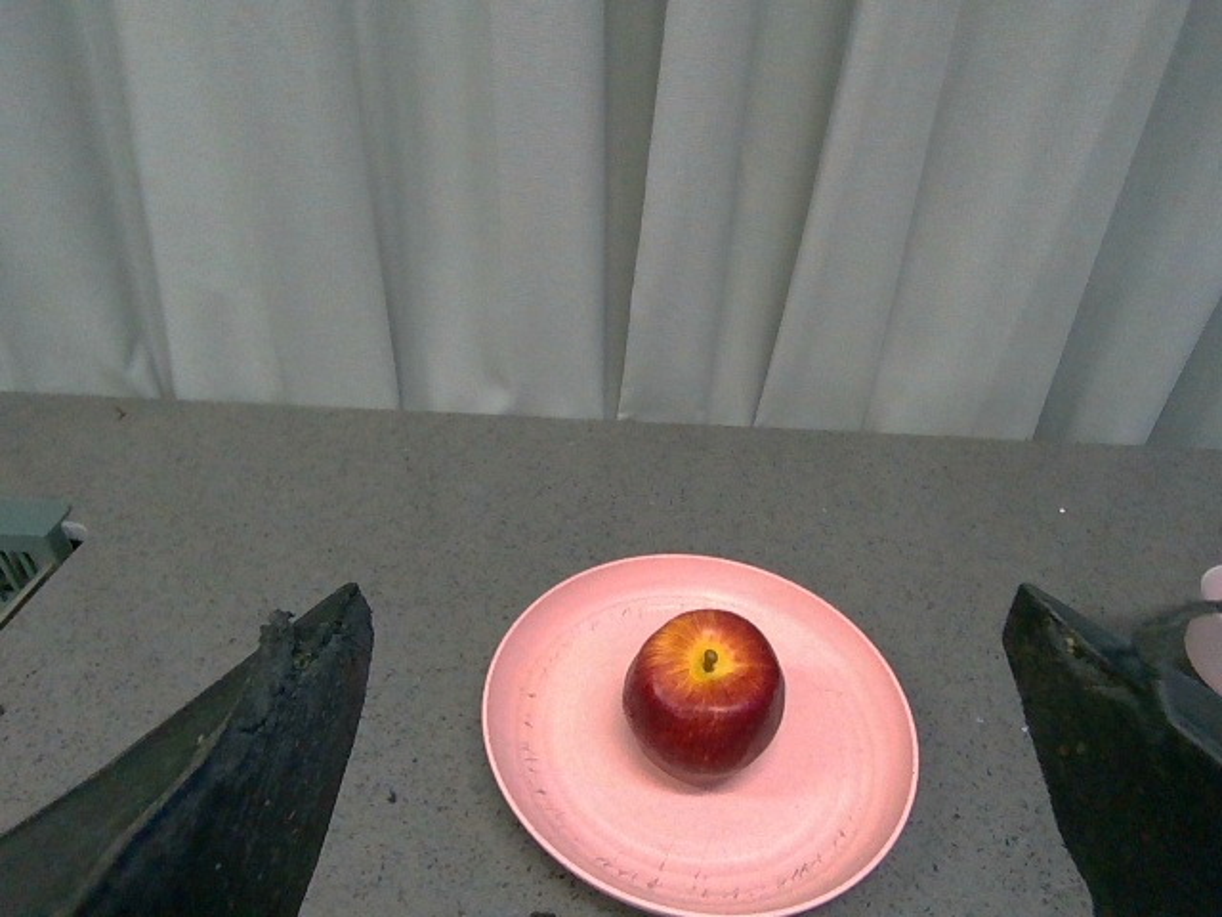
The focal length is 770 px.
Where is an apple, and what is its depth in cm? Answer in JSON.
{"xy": [707, 679], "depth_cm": 35.8}
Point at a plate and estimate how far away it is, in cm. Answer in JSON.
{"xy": [774, 841], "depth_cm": 36.6}
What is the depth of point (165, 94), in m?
0.551
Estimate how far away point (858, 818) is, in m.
0.373
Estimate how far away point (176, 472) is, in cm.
60.1
